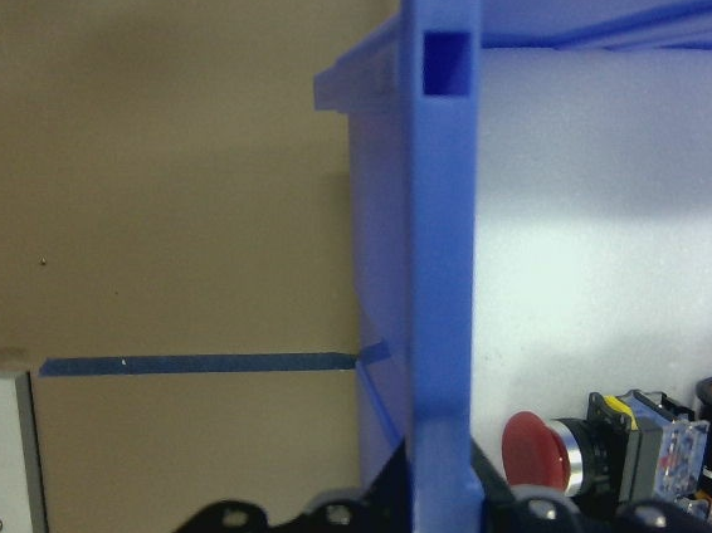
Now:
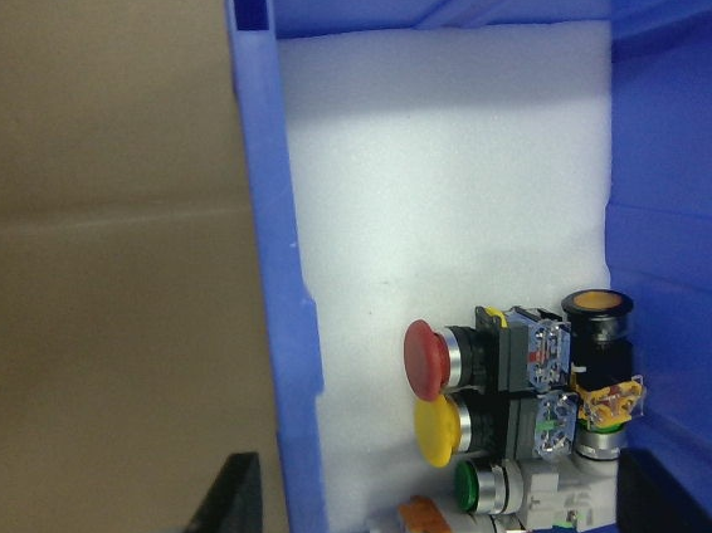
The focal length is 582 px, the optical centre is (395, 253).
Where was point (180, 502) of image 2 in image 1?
[221, 195]
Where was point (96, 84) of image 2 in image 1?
out of view
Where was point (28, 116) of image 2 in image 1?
out of view
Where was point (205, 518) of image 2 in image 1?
on the gripper
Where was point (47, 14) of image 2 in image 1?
out of view
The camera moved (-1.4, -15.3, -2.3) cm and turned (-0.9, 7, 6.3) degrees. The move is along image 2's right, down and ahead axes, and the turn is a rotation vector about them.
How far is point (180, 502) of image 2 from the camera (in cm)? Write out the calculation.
Match in image 1: (221, 195)
Lens distortion: small
With the camera's turn undone = (221, 195) rotated by (0.9, -7, -6.3) degrees = (134, 207)
Parallax in y = 207 - 502 = -295 px
Pixels from centre = 207 - 253 = -46 px
Depth = (focal length * move down - pixels from centre * move ahead) / parallax = (582 * (-15.3) - (-46) * (-2.3)) / (-295) = (-8904.6 - 105.8) / (-295) = -9010.4 / (-295) = 30.5 cm
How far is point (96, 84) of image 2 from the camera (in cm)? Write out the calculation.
Match in image 1: out of view, so can't triangulate
Depth ~ 26.3 cm
